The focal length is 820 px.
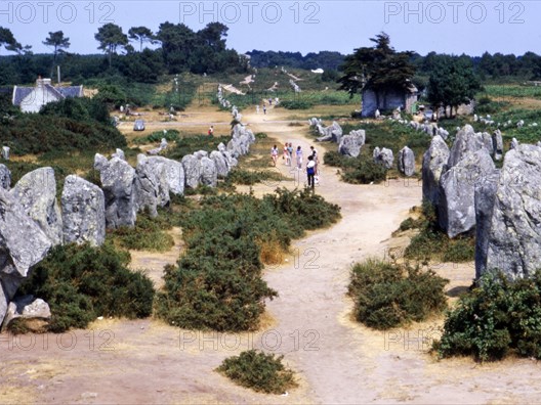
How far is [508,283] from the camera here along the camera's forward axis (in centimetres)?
1176

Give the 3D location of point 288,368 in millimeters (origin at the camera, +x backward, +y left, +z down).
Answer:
(-11396, -250, 2320)

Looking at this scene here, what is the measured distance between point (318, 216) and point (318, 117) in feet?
157

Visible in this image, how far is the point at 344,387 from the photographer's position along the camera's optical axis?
10623mm

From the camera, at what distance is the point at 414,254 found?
1764 cm

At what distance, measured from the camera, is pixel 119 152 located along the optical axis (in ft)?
96.3

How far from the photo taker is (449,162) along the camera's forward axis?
23.2 m

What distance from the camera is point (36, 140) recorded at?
42.9 m

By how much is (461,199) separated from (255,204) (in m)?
8.00

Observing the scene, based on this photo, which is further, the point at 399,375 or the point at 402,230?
the point at 402,230

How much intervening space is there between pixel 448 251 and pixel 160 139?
3875 cm

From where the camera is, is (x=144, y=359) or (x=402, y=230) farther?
(x=402, y=230)

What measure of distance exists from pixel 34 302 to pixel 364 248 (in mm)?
9372

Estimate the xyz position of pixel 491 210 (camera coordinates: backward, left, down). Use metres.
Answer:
(-12.83, -3.47, 0.12)

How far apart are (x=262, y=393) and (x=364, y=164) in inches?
951

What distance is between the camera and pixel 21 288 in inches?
503

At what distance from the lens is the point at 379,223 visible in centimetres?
2314

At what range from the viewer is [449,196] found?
60.0 ft

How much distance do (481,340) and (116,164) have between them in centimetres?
1148

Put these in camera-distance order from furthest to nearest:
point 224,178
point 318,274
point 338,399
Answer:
point 224,178 > point 318,274 > point 338,399

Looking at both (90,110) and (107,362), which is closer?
(107,362)

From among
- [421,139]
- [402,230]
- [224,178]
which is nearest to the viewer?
[402,230]

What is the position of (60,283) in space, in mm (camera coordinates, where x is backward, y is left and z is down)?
(-13109, 3347, 1301)
